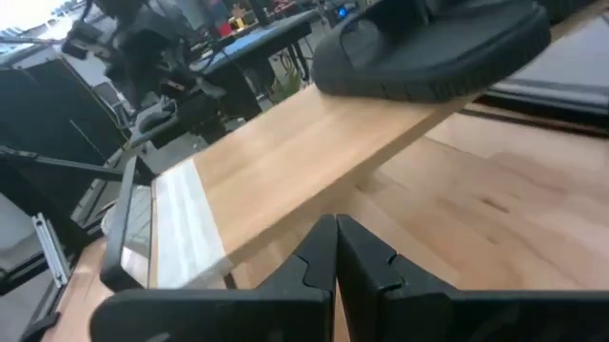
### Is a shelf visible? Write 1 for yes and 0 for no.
1

